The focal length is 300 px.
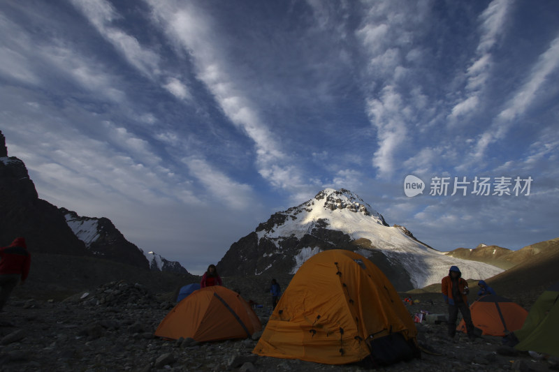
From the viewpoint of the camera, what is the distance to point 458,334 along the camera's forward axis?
11.3 meters

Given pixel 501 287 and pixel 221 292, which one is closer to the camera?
pixel 221 292

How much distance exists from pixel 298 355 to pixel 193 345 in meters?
3.11

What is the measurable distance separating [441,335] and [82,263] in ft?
172

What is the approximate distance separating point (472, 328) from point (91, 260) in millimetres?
54723

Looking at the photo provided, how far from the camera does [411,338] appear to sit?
7375 millimetres

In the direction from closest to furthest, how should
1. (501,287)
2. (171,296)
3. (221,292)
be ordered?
(221,292) → (171,296) → (501,287)

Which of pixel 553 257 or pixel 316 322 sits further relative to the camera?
pixel 553 257

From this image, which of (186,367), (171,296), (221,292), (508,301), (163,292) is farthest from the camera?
(163,292)

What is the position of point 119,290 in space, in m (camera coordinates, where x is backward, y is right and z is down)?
(-19.14, -10.25, 6.70)

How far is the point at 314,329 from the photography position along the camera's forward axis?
704 cm

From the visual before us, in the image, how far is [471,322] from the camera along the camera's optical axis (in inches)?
411

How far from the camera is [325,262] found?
808 centimetres

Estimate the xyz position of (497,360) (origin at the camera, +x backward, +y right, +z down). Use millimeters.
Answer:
(-7523, 5487, 4389)

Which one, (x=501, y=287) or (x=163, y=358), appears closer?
(x=163, y=358)

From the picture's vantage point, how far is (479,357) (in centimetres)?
745

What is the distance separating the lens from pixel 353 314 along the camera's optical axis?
22.7ft

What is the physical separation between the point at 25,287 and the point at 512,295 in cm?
4941

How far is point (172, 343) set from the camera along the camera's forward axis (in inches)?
334

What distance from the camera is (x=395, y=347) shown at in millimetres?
6820

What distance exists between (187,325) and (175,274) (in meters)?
50.0

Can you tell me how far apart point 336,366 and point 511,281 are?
41.3 m

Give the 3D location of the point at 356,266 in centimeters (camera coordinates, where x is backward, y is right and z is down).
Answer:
(-773, 199, 208)
